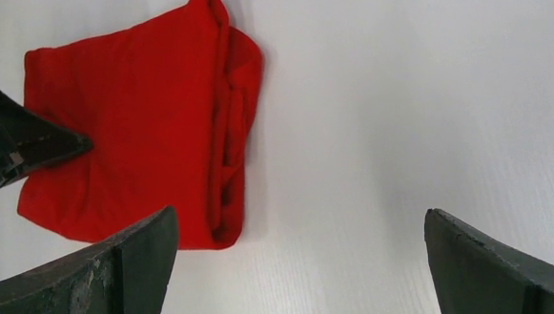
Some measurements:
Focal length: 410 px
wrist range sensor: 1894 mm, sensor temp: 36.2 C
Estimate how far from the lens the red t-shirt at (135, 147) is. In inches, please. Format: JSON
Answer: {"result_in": 14.6}
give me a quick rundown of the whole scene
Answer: A folded red piece of fabric lies on a plain white surface, toward the left of the view. Dark gripper parts show at the lower corners, and another dark pointed object reaches over the fabric from the left edge. The right side of the surface is mostly empty.
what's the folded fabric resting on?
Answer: a plain white surface
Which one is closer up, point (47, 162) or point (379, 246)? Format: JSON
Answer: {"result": "point (379, 246)"}
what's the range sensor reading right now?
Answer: 1894 mm
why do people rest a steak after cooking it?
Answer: Resting lets the juices settle back into the meat so less runs out when it's cut.
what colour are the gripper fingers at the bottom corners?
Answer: black or dark grey
